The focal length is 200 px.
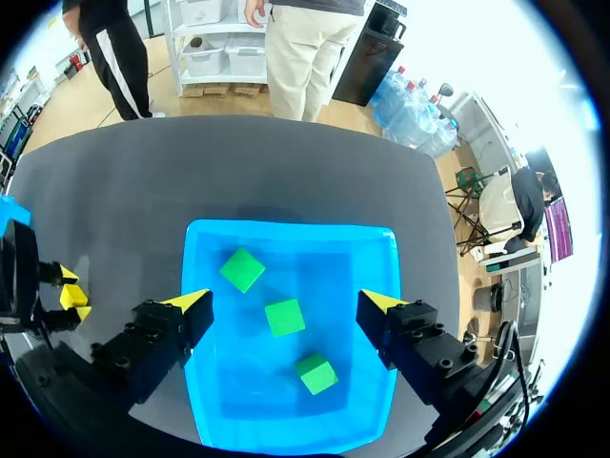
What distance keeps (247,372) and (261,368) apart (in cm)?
1.6

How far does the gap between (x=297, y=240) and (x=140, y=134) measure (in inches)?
11.29

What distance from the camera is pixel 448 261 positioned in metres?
0.253

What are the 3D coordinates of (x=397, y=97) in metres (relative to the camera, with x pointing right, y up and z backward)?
(0.701, 0.837, -1.022)

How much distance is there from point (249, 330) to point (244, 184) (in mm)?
158

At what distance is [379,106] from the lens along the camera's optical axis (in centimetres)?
122.8

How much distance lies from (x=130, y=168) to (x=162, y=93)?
4.895 feet

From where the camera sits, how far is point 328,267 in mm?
209

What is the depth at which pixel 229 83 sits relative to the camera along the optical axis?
1.137 metres

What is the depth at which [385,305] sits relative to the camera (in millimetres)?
85

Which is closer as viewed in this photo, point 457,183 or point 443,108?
point 443,108

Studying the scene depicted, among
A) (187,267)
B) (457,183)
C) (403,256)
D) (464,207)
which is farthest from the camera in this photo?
(457,183)

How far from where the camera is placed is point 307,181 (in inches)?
9.44

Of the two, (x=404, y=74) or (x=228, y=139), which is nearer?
(x=228, y=139)

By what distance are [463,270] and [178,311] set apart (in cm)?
163.6

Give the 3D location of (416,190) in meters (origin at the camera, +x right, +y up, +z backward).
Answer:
(0.196, 0.052, -0.275)

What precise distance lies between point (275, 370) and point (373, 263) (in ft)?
0.486

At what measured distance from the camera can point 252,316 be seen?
0.181m

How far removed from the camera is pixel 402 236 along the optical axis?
0.245 metres

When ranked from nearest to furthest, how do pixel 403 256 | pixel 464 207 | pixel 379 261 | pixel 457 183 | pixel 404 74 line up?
pixel 379 261 < pixel 403 256 < pixel 404 74 < pixel 464 207 < pixel 457 183

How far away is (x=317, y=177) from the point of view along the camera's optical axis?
0.244 m

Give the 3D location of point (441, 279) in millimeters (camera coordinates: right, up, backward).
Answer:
(231, -87, -242)

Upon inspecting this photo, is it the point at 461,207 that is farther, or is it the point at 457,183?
the point at 457,183
